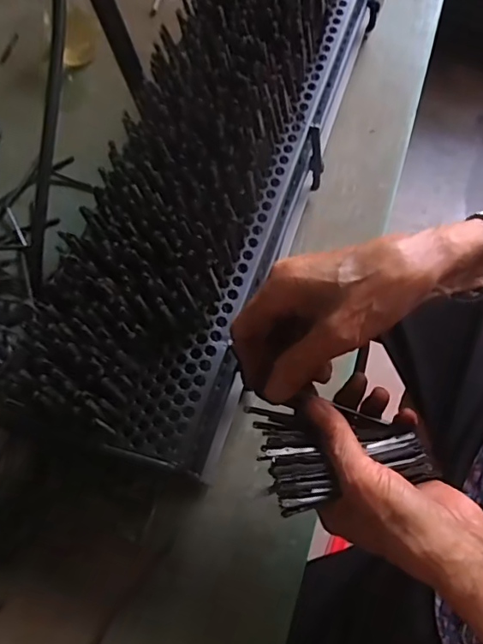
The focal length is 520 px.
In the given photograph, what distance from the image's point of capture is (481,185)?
1223 millimetres

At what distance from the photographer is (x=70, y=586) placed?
402 millimetres

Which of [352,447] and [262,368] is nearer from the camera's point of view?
[352,447]

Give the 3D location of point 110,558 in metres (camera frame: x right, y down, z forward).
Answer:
(-0.097, 0.184, 0.404)

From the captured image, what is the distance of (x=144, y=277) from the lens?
382 millimetres

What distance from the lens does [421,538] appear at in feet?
0.835

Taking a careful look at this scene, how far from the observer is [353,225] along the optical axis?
1.687ft

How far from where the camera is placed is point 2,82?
0.658 meters

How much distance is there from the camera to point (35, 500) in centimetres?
42.8

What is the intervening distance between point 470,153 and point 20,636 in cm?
129.7

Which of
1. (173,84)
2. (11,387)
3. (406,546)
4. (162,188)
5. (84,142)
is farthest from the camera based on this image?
(84,142)

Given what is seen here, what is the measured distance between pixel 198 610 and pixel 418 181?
1.094 meters

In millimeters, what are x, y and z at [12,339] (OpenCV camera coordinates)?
(-197, 20, 505)

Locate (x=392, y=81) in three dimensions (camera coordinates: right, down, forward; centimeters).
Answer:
(17.2, -26.1, 59.3)

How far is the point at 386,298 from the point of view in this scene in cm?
28.4

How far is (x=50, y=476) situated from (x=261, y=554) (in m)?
0.178

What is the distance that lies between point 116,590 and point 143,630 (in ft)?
0.120

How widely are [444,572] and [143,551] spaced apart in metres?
0.243

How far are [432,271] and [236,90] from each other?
243 mm

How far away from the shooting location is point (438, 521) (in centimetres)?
25.8

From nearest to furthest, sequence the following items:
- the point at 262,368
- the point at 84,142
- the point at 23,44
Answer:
the point at 262,368
the point at 84,142
the point at 23,44

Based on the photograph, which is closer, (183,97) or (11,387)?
(11,387)
